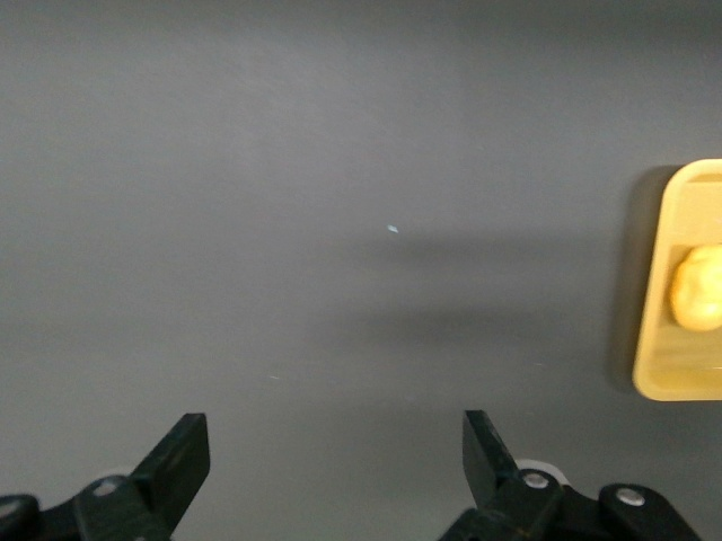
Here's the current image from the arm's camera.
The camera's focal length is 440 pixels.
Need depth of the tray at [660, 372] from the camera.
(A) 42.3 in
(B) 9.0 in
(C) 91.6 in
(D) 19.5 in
(D)

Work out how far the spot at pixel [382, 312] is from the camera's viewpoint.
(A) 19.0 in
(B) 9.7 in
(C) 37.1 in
(A)

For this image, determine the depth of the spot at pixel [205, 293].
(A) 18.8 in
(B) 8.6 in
(A)

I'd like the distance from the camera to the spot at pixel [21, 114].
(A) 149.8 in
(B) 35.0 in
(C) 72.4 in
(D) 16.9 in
(D)

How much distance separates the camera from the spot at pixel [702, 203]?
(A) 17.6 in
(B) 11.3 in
(A)

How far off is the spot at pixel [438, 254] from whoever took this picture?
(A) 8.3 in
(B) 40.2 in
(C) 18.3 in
(C)

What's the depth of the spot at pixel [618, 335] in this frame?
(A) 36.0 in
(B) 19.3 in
(B)

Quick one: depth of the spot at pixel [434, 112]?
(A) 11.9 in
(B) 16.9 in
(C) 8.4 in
(B)

